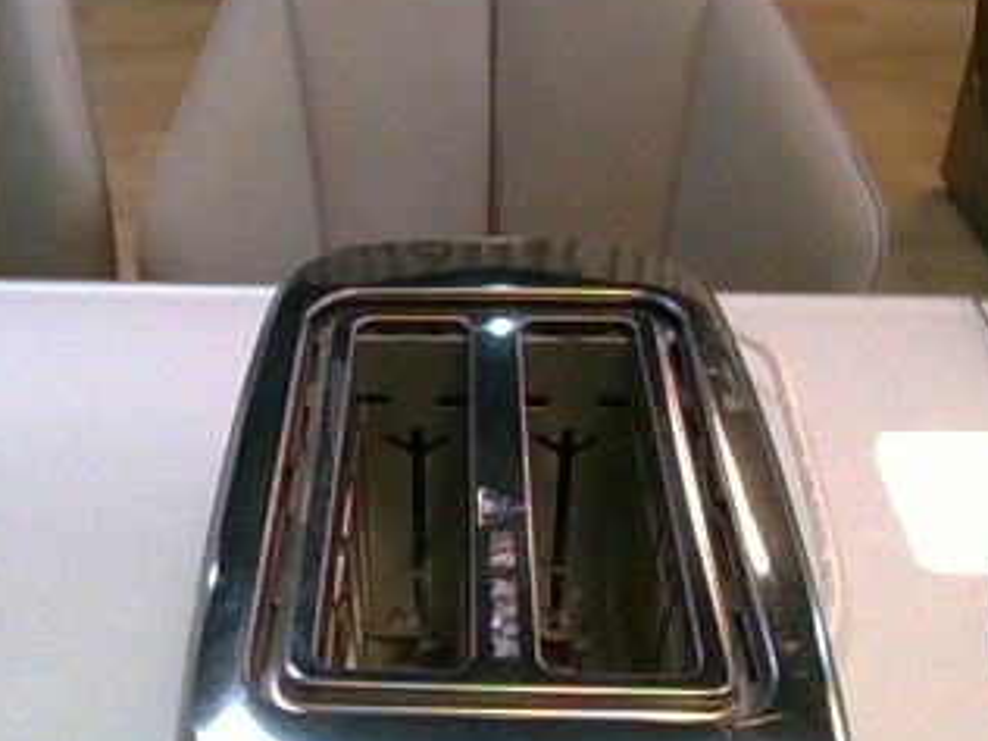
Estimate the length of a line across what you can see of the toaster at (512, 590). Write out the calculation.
True size ≈ 15.2 cm
Edge pixels: (201, 590), (817, 590)
Size in pixels = 817 - 201 = 616 px
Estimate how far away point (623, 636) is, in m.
0.437
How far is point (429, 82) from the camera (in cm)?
91.6
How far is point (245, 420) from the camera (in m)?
0.367
